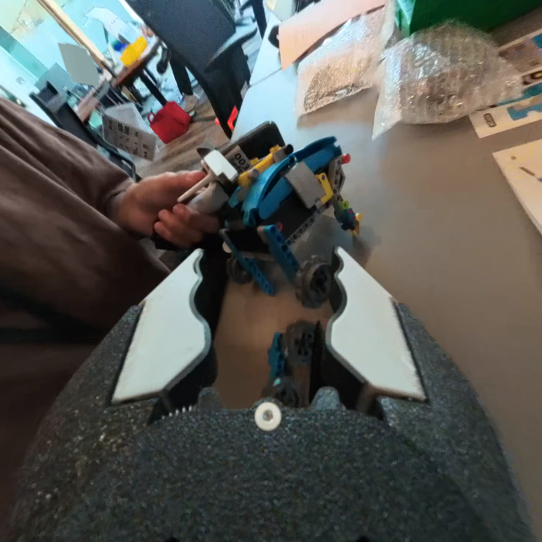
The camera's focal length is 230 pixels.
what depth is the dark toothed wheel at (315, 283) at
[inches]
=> 6.4 in.
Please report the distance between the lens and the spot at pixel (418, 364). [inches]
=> 2.6 in.
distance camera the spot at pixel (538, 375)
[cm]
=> 13.7 cm.
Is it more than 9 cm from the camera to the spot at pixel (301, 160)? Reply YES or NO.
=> YES.
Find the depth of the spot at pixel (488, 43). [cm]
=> 22.6 cm.
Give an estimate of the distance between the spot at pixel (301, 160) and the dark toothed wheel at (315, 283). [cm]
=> 9.7 cm.
